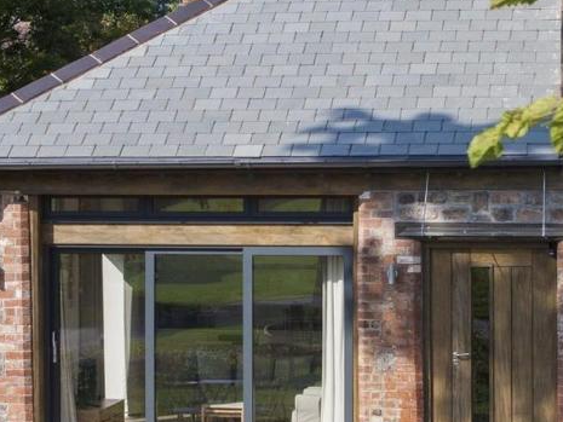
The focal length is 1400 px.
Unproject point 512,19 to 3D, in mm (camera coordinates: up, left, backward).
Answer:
(1873, -2261, -13890)

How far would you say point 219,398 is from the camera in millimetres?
13333

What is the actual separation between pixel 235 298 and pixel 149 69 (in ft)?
8.22

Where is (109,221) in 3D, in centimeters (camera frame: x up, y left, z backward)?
(-10, 163, -1319)

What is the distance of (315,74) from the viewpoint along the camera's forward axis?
1353cm

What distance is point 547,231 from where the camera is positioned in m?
12.4

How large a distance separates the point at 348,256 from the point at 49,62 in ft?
53.3

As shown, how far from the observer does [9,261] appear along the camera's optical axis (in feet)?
42.7

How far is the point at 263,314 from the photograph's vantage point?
13162 millimetres

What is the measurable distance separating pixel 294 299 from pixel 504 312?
1.92m

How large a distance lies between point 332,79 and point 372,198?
4.77 ft

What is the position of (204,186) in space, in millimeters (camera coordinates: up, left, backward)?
(223, 715, -12879)

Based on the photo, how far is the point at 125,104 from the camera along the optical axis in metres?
13.3

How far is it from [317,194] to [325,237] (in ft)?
1.43

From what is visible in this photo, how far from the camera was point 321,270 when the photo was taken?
13.1 meters

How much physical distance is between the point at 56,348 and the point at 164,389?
111 cm

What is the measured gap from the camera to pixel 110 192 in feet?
42.8

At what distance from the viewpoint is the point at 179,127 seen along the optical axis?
42.4 feet
